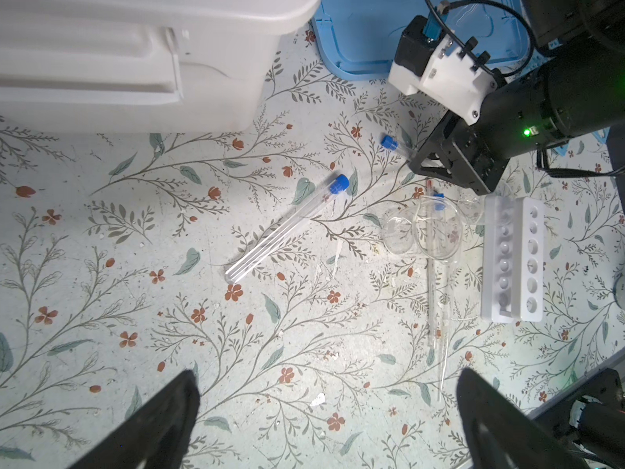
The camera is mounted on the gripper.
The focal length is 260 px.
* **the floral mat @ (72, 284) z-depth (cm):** 23.3
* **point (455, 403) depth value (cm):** 32.0
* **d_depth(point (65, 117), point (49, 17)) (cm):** 10.0
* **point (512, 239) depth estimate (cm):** 31.5
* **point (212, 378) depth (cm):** 25.5
